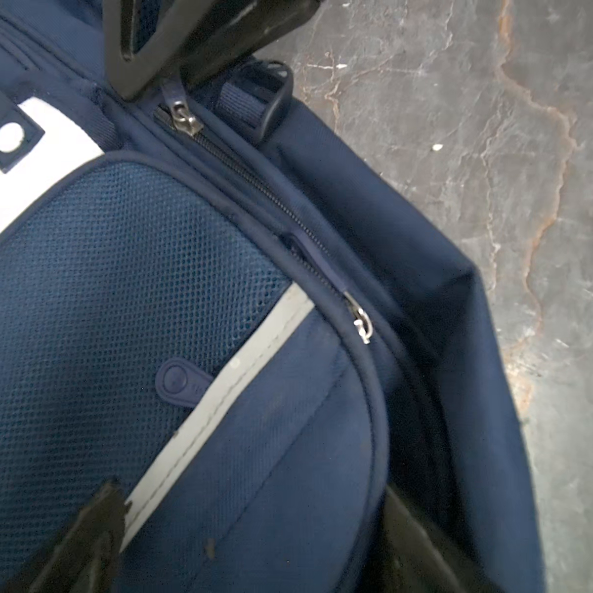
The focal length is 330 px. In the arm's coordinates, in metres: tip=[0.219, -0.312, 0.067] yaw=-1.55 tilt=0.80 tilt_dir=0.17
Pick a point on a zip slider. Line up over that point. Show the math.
Zip slider: at (187, 122)
Going straight down, the gripper lands at: (245, 493)
Offset right in the image ~ -0.023 m
Offset up in the image ~ 0.130 m
Image right, in the arm's axes = (cos(yaw), sin(yaw)) = (cos(-1.55), sin(-1.55)) = (0.021, -1.000)
Image up, in the arm's axes = (-sin(yaw), cos(yaw)) = (1.000, 0.021)
Move = offset right * image right + offset up * image up = -0.023 * (0.021, -1.000) + 0.130 * (1.000, 0.021) = (0.130, 0.026) m
Target = tip + move = (0.219, -0.312) + (0.130, 0.026) = (0.349, -0.286) m
Distance to move = sqrt(0.130**2 + 0.026**2) = 0.133 m
Already lined up (within 0.02 m)? 0.133 >= 0.02, so no
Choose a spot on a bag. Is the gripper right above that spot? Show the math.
Bag: at (134, 332)
Going straight down, the gripper lands at: (245, 493)
Offset right in the image ~ -0.035 m
Offset up in the image ~ 0.045 m
Image right, in the arm's axes = (cos(yaw), sin(yaw)) = (cos(-1.55), sin(-1.55)) = (0.021, -1.000)
Image up, in the arm's axes = (-sin(yaw), cos(yaw)) = (1.000, 0.021)
Move = offset right * image right + offset up * image up = -0.035 * (0.021, -1.000) + 0.045 * (1.000, 0.021) = (0.044, 0.036) m
Target = tip + move = (0.219, -0.312) + (0.044, 0.036) = (0.263, -0.276) m
Distance to move = sqrt(0.044**2 + 0.036**2) = 0.057 m
Lined up (within 0.02 m)? 0.057 >= 0.02, so no
